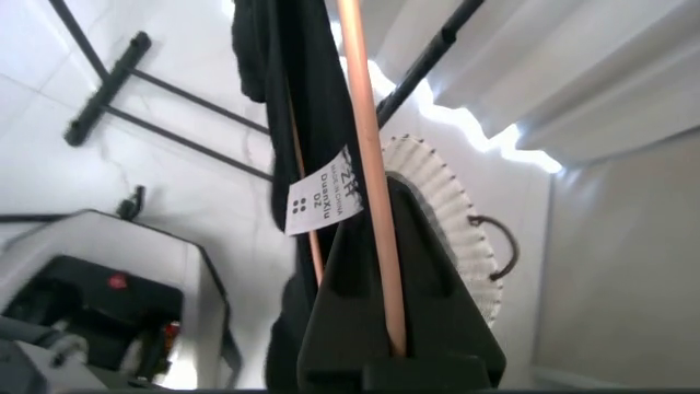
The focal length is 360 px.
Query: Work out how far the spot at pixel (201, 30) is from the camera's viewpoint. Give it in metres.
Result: 1.154 m
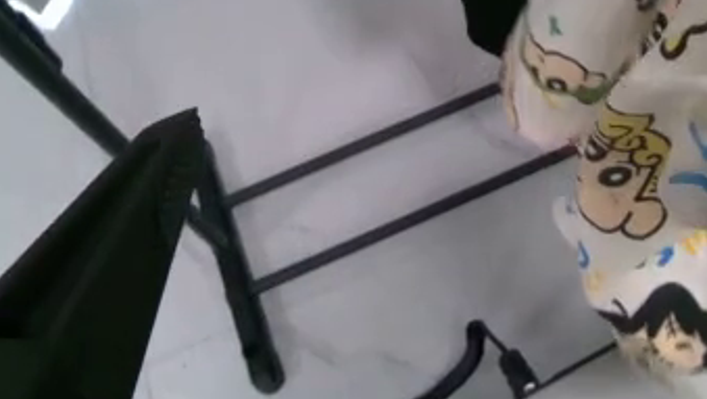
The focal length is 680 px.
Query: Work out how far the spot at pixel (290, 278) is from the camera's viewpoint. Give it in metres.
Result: 0.948 m
